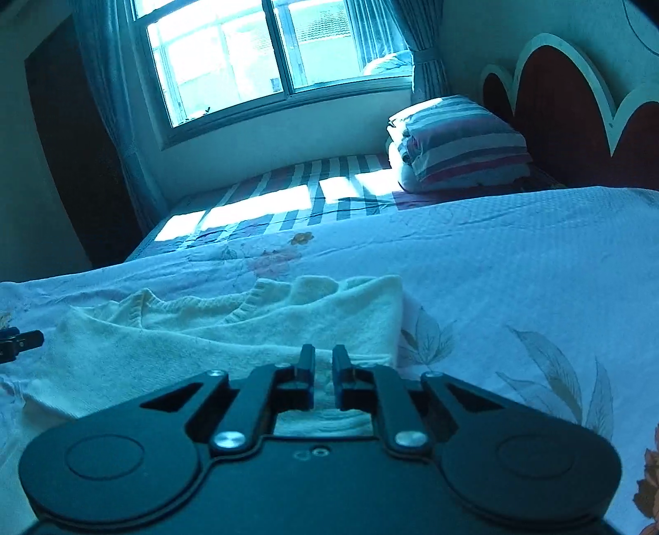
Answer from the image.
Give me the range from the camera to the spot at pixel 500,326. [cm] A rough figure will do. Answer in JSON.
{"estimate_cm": 19}
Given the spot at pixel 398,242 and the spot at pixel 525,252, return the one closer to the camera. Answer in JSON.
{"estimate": "spot at pixel 525,252"}
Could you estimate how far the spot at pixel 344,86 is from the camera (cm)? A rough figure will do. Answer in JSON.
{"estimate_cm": 155}
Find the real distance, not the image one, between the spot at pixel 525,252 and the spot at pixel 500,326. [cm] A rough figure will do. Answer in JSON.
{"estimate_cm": 10}
